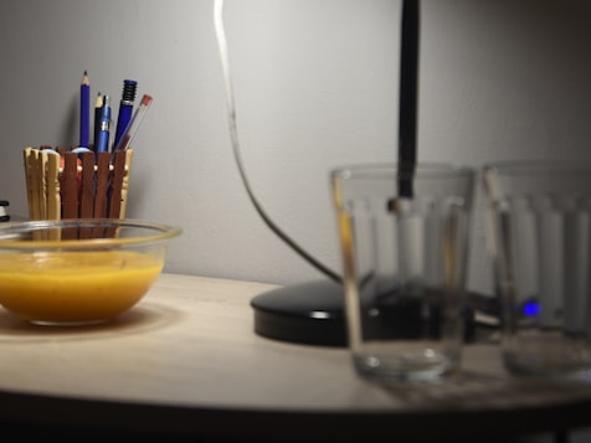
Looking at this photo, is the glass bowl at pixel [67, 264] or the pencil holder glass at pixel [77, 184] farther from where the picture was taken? the pencil holder glass
